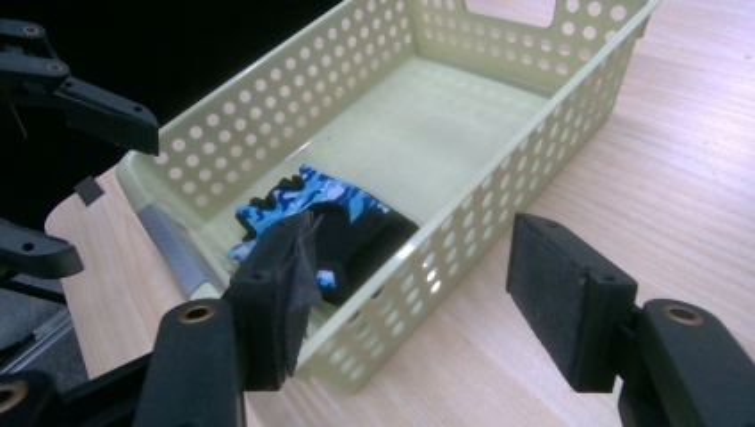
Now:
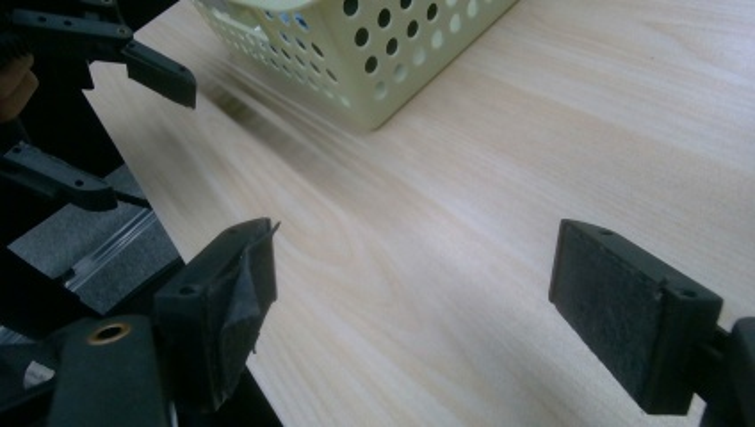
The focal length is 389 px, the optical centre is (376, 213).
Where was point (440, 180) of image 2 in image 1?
out of view
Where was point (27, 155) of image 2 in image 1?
moved
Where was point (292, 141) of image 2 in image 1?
hidden
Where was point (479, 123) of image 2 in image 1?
[459, 410]
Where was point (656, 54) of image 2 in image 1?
hidden
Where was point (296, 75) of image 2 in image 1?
hidden
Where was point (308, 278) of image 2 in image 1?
out of view
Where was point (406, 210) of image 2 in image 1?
out of view
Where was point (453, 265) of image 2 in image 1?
out of view
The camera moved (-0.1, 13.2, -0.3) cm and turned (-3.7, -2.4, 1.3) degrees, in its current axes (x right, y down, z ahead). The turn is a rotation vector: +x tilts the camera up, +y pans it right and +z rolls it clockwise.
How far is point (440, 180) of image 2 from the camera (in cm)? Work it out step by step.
In image 1: out of view, so can't triangulate
Estimated depth ≈ 18.9 cm
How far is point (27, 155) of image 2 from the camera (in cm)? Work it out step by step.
In image 1: it moved, so can't triangulate
Estimated depth ≈ 16.6 cm
